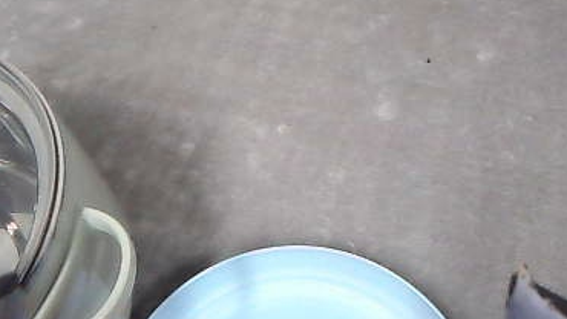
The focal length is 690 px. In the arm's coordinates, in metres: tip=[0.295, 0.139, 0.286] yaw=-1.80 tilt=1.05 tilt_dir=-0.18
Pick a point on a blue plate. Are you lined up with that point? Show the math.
Blue plate: pixel (325, 315)
Going straight down, the gripper lands: below the picture
Gap right in the picture ~ 0.012 m
Gap up in the picture ~ 0.122 m
Picture right, in the arm's axes = (cos(yaw), sin(yaw)) = (cos(-1.80), sin(-1.80)) = (-0.227, -0.974)
Picture up, in the arm's axes = (-sin(yaw), cos(yaw)) = (0.974, -0.227)
Move = gap right * picture right + gap up * picture up = 0.012 * (-0.227, -0.974) + 0.122 * (0.974, -0.227) = (0.116, -0.039) m
Target = tip + move = (0.295, 0.139) + (0.116, -0.039) = (0.411, 0.100) m
Length of the move = sqrt(0.116**2 + (-0.039)**2) = 0.122 m
Lined up (within 0.02 m)? 0.122 >= 0.02, so no
